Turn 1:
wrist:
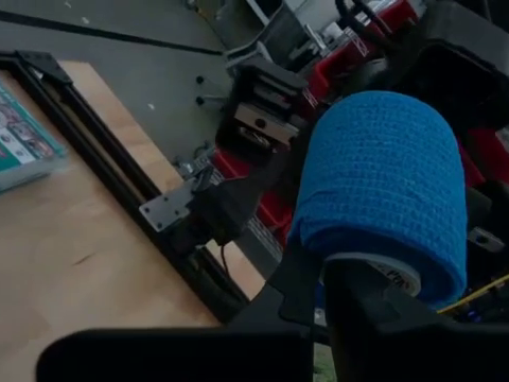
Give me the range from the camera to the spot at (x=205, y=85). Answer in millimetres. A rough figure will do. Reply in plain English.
It's roughly 3418 millimeters from the lens.
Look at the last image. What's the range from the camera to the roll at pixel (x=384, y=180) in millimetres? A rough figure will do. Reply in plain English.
It's roughly 88 millimeters from the lens.
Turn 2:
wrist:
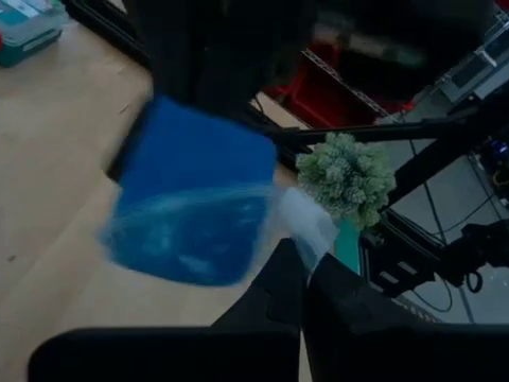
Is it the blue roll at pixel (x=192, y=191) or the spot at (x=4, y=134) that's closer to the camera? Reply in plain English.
The blue roll at pixel (x=192, y=191) is in front.
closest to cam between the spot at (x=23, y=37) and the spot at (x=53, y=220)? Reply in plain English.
The spot at (x=53, y=220) is closest.
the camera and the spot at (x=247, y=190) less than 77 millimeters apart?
no
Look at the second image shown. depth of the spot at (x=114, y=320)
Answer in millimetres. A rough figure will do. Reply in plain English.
The spot at (x=114, y=320) sits about 296 millimeters away.
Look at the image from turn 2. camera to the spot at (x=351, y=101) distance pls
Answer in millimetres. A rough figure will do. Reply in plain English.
Roughly 2021 millimeters from the viewpoint.
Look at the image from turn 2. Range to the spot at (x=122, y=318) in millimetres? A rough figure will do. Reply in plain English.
301 millimeters.
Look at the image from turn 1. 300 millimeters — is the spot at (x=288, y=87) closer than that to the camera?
yes
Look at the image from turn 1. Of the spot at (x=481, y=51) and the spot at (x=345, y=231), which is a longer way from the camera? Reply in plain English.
The spot at (x=481, y=51) is more distant.
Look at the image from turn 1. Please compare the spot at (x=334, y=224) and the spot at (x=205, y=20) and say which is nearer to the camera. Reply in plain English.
The spot at (x=334, y=224), I think.
